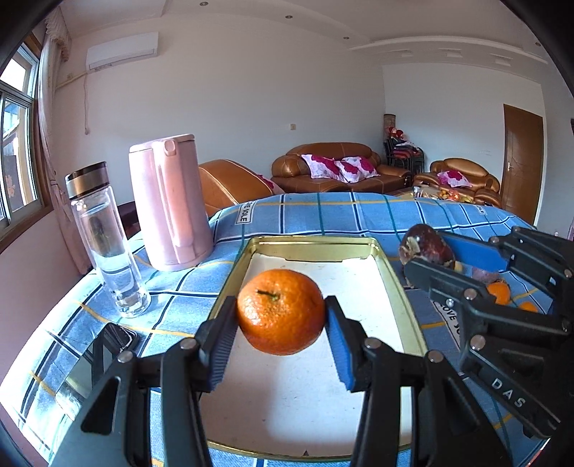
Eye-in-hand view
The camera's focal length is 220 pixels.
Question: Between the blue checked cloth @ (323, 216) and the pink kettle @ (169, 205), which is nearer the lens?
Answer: the pink kettle

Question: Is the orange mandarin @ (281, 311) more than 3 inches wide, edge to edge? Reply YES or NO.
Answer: NO

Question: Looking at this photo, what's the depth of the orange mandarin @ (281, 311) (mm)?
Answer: about 97 millimeters

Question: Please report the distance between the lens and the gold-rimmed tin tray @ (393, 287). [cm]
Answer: about 23.5 centimeters

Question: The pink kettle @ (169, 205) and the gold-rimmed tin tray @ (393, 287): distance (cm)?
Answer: about 30.8 centimeters

